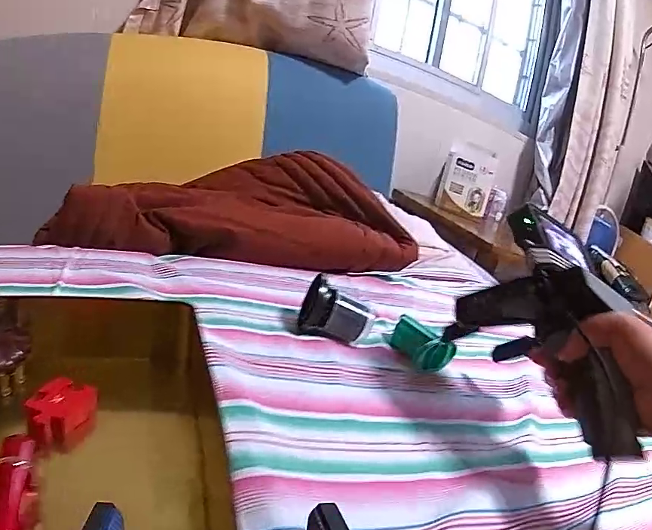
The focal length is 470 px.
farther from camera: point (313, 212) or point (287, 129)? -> point (287, 129)
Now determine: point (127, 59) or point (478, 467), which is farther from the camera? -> point (127, 59)
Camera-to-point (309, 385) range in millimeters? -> 352
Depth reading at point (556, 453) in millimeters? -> 376
